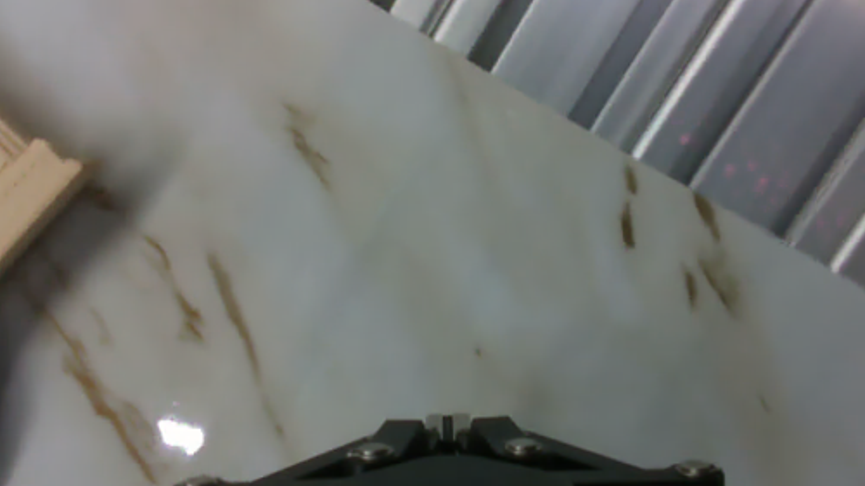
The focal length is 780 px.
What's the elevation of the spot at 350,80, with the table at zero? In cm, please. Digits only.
0.0
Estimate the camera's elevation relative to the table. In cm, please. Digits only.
27.2
